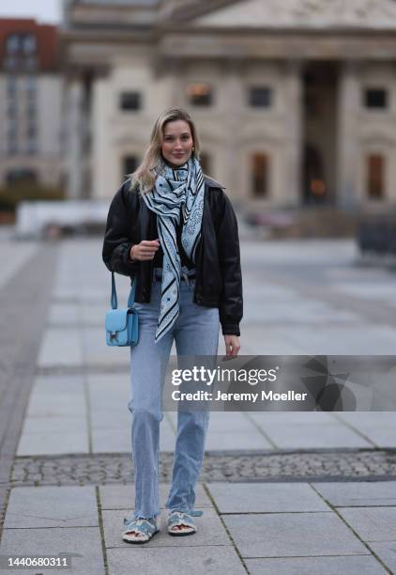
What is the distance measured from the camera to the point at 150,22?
75562mm

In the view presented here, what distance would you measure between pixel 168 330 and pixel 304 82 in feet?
246

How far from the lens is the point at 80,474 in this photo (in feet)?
23.1

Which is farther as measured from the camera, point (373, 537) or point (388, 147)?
point (388, 147)

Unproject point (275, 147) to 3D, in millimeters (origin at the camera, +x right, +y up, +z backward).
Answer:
(5358, 9645, -75438)

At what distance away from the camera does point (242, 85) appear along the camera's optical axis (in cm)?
7325

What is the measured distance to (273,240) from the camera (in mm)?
59594

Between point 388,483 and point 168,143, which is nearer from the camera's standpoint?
point 168,143

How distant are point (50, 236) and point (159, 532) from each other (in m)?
54.2

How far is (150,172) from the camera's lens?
538 cm

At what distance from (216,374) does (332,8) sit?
3.59m

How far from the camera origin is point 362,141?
75562 millimetres

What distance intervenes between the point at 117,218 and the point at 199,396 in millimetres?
986

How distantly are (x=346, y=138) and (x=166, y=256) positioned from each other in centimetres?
7123

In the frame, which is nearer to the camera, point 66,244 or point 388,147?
point 66,244

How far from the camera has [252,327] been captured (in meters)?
15.5

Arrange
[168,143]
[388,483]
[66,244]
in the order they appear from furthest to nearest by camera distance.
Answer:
[66,244] → [388,483] → [168,143]

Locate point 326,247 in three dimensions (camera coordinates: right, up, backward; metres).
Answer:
(5.75, 1.79, -48.94)

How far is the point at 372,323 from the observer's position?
15.8 metres

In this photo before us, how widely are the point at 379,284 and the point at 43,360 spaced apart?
13.3 meters

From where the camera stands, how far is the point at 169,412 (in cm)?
915

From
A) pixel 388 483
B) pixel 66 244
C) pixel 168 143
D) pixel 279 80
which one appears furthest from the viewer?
pixel 279 80

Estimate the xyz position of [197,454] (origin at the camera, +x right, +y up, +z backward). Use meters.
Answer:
(0.00, -0.86, -5.61)
